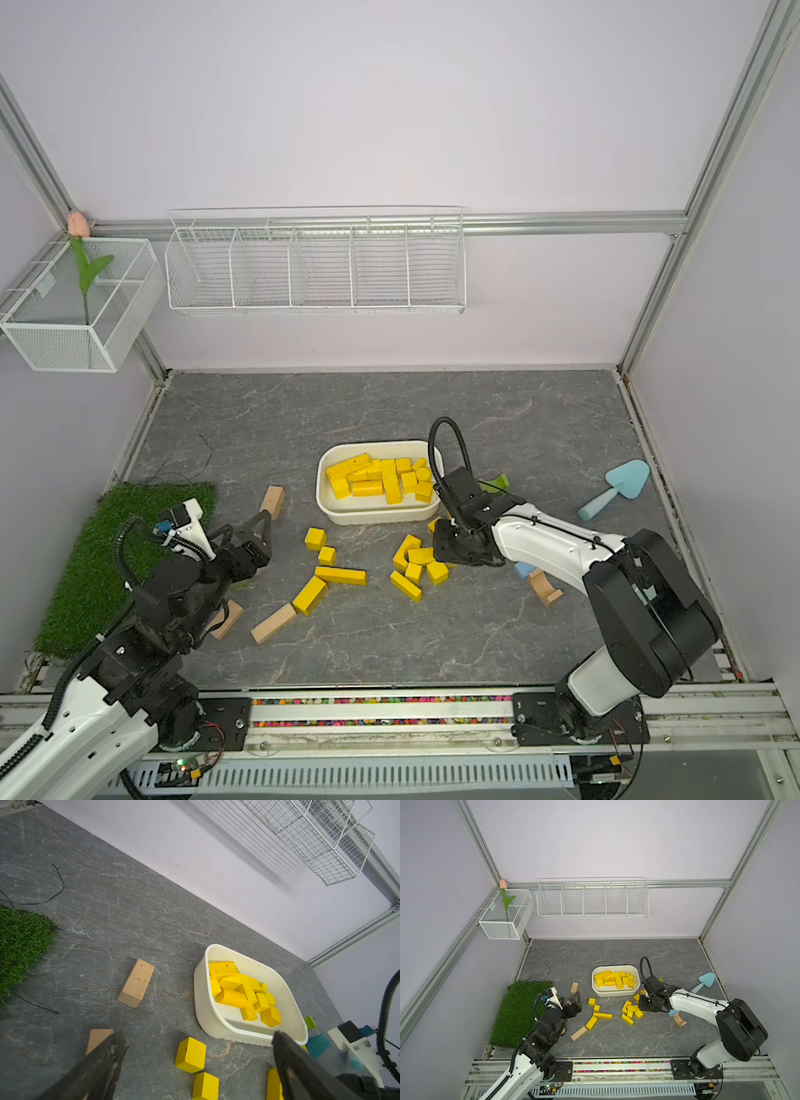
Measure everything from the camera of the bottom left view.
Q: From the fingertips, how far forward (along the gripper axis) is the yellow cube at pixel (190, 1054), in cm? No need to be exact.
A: About 8 centimeters, forward only.
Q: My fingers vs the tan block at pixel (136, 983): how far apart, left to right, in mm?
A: From here, 82 millimeters left.
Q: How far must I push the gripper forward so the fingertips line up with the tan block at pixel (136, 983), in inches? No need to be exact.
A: 5 inches forward.
